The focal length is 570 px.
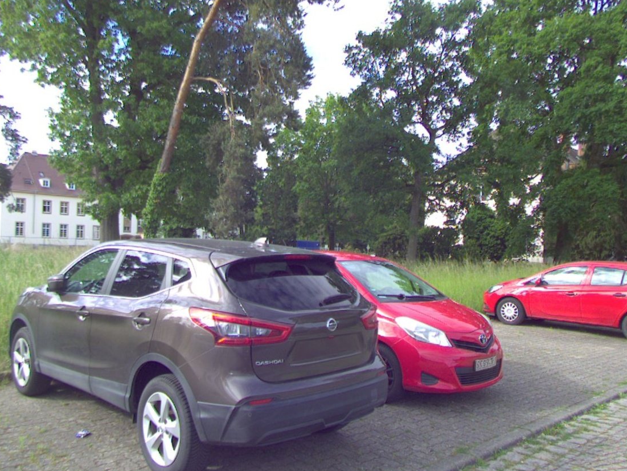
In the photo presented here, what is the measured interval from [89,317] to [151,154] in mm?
25791

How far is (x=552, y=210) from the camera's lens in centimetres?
3947

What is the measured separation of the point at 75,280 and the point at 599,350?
8.34 m

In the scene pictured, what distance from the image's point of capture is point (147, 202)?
28.1m

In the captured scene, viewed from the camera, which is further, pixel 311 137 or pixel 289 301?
pixel 311 137

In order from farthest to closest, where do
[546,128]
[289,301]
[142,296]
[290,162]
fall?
[290,162], [546,128], [142,296], [289,301]

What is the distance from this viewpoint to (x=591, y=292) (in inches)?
465

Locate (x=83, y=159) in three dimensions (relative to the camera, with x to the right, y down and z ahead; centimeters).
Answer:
(-1237, -392, 2955)

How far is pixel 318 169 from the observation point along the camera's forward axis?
178 feet

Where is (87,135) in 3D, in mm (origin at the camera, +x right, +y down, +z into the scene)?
(-12167, -5173, 29687)

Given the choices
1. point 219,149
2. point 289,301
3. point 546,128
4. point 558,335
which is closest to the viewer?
point 289,301

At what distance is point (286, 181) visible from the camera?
5794 centimetres

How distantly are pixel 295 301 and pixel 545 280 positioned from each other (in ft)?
33.6

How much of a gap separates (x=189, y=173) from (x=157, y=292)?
26.6m

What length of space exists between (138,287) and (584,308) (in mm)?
10201

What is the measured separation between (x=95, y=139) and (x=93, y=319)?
2703cm

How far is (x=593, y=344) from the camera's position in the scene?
407 inches

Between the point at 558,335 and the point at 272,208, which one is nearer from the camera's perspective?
the point at 558,335

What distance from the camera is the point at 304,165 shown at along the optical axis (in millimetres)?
54570

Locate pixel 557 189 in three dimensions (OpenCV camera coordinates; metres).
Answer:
(16.81, -3.09, 40.84)

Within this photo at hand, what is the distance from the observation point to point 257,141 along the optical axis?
89.3 feet

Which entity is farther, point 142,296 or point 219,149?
point 219,149

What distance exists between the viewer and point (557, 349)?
9.62 m
